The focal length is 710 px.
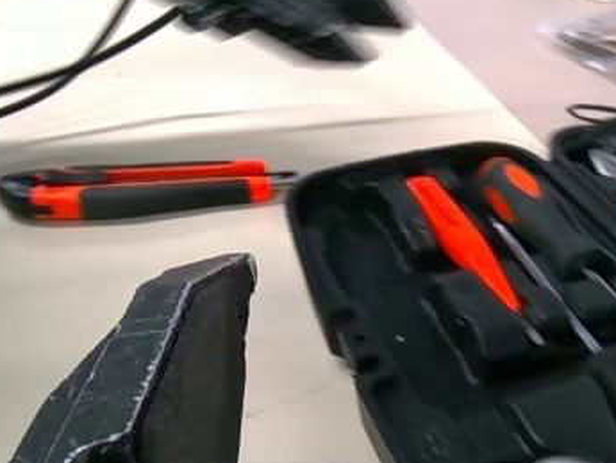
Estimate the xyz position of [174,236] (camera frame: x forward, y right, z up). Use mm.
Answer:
(363, -66, -3)

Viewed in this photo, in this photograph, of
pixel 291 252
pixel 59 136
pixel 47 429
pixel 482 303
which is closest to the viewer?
pixel 47 429

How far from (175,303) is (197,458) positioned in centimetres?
1.6

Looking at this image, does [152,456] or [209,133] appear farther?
[209,133]

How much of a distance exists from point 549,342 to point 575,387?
2.6 cm

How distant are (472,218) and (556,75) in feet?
0.923

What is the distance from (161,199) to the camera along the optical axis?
36.6cm

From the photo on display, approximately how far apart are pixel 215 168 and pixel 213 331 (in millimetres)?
303

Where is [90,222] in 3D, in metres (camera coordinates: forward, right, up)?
(0.374, -0.109, 0.004)

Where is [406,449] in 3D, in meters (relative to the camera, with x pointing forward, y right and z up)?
(0.229, 0.033, -0.072)

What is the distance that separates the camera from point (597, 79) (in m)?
0.553

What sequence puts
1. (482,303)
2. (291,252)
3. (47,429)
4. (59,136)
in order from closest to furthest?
1. (47,429)
2. (482,303)
3. (291,252)
4. (59,136)

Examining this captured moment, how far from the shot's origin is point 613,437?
0.226 m

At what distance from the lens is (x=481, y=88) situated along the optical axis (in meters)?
0.537

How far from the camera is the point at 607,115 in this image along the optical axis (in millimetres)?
494

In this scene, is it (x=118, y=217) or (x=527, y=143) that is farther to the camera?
(x=527, y=143)

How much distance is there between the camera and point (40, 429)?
2.48 inches

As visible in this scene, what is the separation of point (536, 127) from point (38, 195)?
12.65 inches

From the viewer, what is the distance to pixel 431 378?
0.867 ft

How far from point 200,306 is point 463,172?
30.9 cm

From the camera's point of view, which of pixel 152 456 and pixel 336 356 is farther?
pixel 336 356

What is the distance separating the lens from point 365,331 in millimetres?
271

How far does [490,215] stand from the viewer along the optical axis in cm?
34.3
